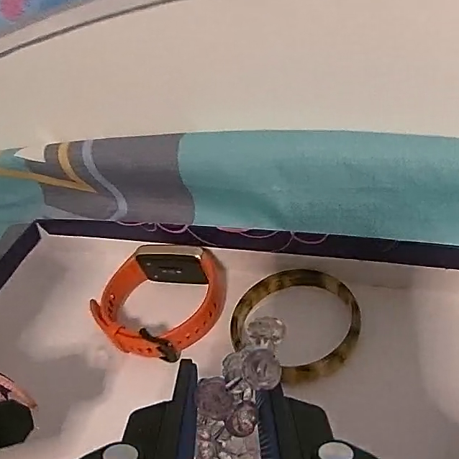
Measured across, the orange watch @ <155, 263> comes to 0.068 m.
